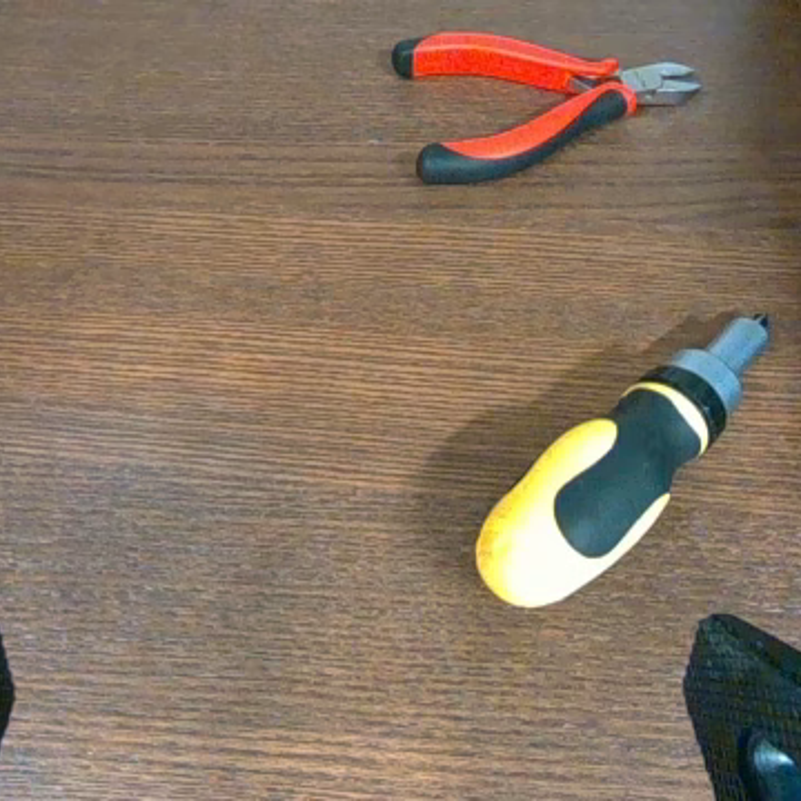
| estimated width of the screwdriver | 2.4cm |
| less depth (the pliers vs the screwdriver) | the screwdriver |
